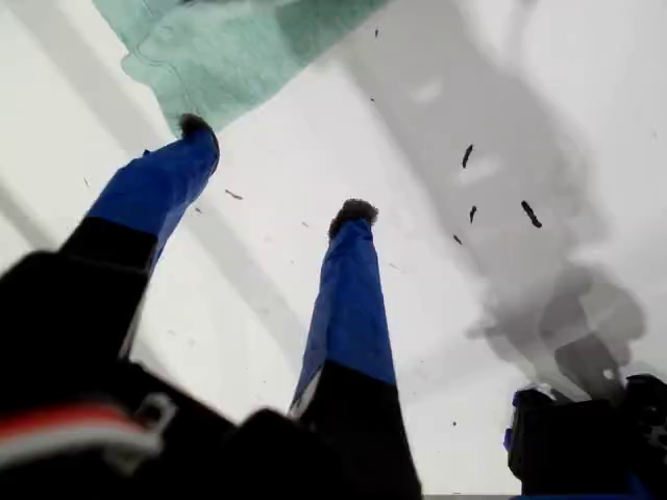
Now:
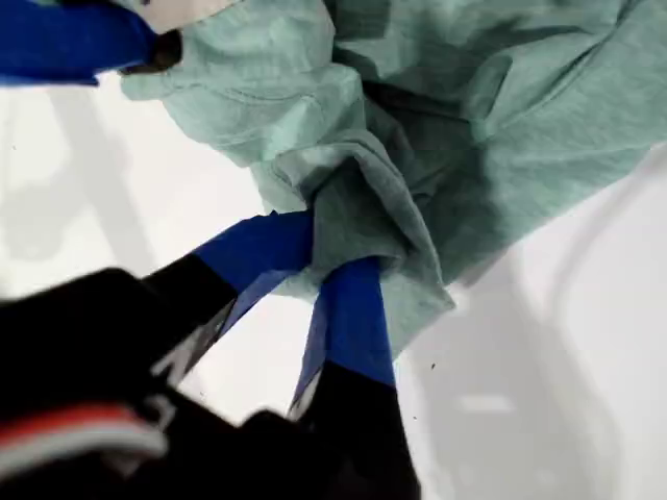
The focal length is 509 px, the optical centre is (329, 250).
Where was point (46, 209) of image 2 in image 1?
out of view
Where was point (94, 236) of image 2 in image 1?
[19, 15]
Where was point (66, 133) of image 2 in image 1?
out of view
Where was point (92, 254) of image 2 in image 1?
[25, 40]
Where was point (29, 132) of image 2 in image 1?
out of view
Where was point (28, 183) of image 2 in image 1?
out of view
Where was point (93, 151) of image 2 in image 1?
out of view
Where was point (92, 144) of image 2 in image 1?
out of view
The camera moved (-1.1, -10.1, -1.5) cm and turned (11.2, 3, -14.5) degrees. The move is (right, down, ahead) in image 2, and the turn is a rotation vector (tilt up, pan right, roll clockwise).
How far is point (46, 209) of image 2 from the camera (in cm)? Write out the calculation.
Same point in image 1: out of view, so can't triangulate
Depth ≈ 31.2 cm
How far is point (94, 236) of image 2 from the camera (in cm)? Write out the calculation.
Same point in image 1: (19, 15)
Lens distortion: small
Without the rotation = (19, 15) rotated by (-11.2, -3, 14.5) degrees = (62, 53)
Parallax in y = 53 - 236 = -183 px
Pixels from centre = 53 - 250 = -197 px
Depth = (focal length * move down - pixels from centre * move ahead) / parallax = (509 * (-10.1) - (-197) * (-1.5)) / (-183) = (-5140.9 - 295.5) / (-183) = -5436.4 / (-183) = 29.7 cm
